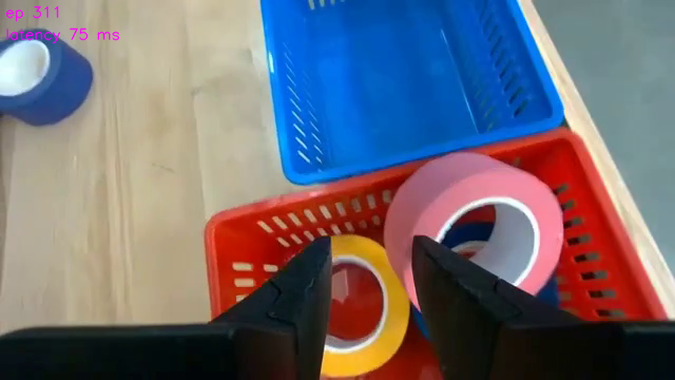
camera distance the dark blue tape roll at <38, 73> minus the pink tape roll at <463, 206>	9.8 cm
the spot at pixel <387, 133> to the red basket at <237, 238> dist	10.5 cm
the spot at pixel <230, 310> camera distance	6.2 cm
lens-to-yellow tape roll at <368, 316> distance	17.1 cm
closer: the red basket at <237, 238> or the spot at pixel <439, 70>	the red basket at <237, 238>
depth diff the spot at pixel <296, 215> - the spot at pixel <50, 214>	-7.0 cm
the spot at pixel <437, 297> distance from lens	8.3 cm
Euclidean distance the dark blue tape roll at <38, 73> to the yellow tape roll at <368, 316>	26.7 cm
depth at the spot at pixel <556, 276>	14.9 cm
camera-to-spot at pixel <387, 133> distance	20.2 cm
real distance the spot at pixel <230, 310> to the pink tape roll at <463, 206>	9.5 cm
